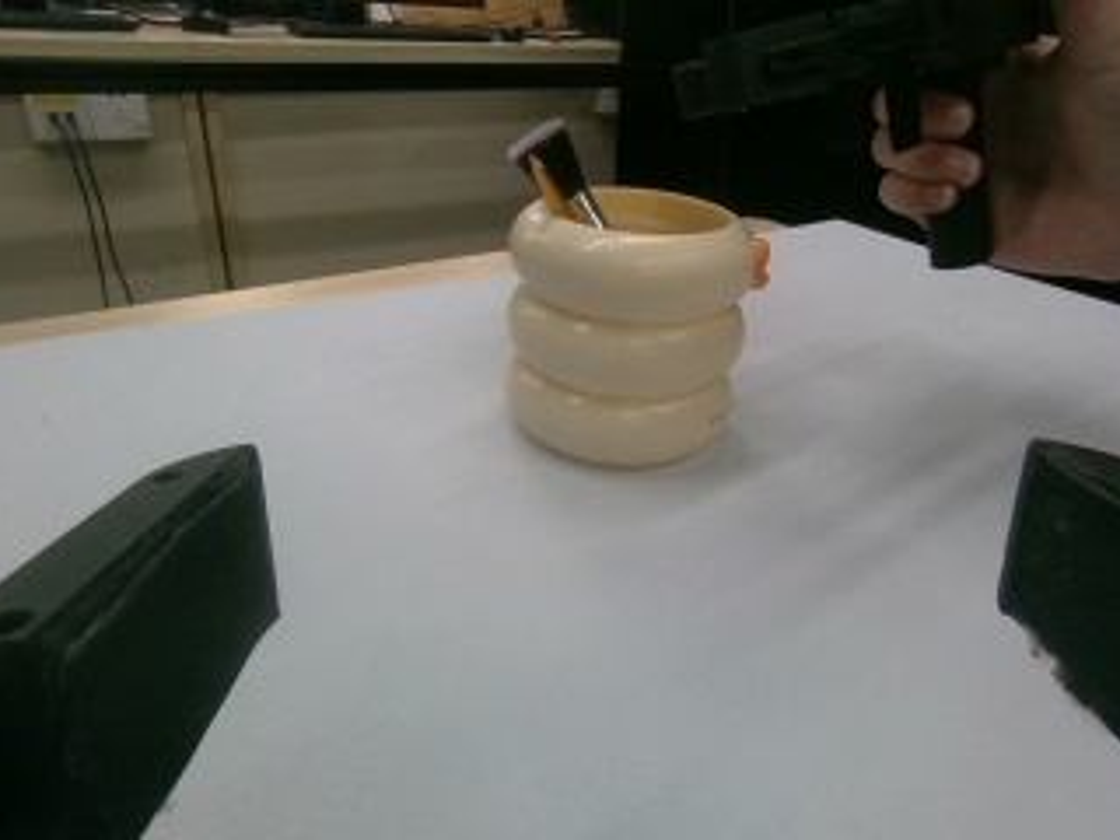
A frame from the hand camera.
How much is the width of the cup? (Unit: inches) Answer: Roughly 3.8 inches.
